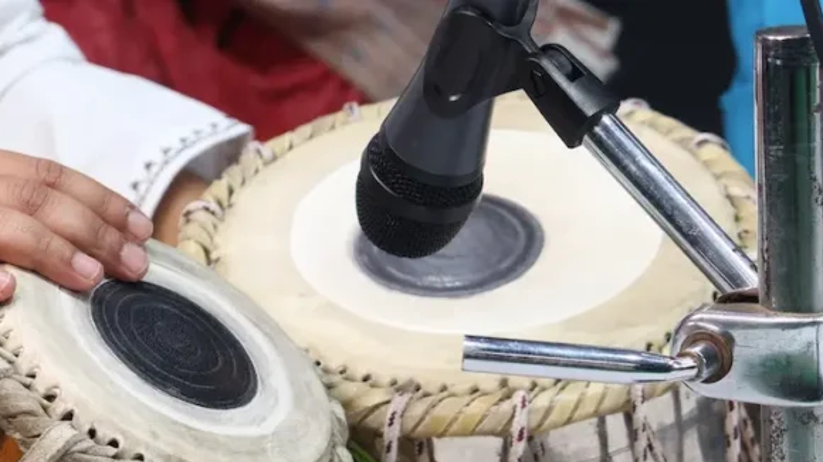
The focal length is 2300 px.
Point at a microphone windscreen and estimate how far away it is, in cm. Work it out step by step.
Pixel: (409, 204)
Edges: (356, 177), (460, 230)
Size in the image = sqrt((460 - 356)**2 + (230 - 177)**2) = 117 px
Real size ~ 4.4 cm
Depth = focal length * real size / size in the image = 2300 * 4.4 / 117 = 86.5 cm
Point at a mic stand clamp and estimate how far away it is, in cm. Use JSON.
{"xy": [701, 356], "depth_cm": 80.2}
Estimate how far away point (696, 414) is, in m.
1.085
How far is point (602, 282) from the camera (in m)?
1.080
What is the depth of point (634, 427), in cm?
105.5
